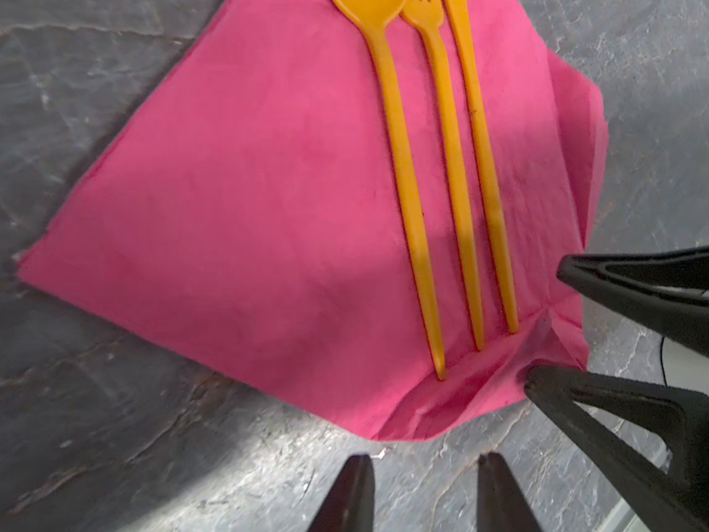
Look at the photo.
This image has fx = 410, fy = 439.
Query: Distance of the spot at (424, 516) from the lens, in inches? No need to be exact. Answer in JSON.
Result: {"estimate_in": 7}
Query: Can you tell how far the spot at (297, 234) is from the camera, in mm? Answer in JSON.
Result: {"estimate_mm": 146}
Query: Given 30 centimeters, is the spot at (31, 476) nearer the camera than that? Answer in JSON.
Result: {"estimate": true}
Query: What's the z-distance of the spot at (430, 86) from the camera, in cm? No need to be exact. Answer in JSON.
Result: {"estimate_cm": 17}
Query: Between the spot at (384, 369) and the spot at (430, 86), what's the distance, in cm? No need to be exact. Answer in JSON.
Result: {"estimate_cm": 11}
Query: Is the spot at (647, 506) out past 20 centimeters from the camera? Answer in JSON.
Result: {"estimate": false}
